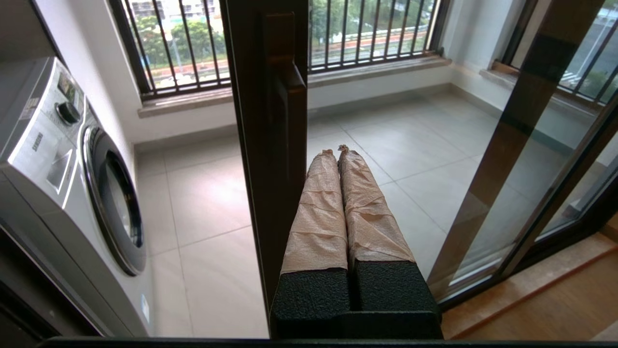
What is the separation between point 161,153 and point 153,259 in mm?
829

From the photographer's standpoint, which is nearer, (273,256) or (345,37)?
(273,256)

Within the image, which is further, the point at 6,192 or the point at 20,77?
the point at 20,77

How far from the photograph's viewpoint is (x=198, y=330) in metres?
1.195

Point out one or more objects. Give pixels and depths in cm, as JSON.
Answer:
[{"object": "door post", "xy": [255, 168], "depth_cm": 41.6}, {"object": "handle", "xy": [290, 92], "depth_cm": 31.9}]

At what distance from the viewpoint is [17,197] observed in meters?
0.591

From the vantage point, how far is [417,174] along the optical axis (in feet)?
6.596

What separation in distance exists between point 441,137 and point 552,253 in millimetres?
1132

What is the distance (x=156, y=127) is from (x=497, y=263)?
2.105 m

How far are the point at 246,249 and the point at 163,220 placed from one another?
489mm

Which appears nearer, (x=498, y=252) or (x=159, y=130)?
(x=498, y=252)

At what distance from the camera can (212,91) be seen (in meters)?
2.247

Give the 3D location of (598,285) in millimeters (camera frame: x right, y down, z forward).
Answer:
(1210, 447, 1309)

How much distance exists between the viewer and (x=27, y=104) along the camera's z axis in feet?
2.339

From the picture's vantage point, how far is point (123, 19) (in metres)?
1.850

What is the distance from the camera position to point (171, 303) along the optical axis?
50.45 inches

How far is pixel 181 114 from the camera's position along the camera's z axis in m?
2.135

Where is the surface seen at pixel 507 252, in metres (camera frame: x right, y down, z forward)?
(0.696, 0.258, 1.099)
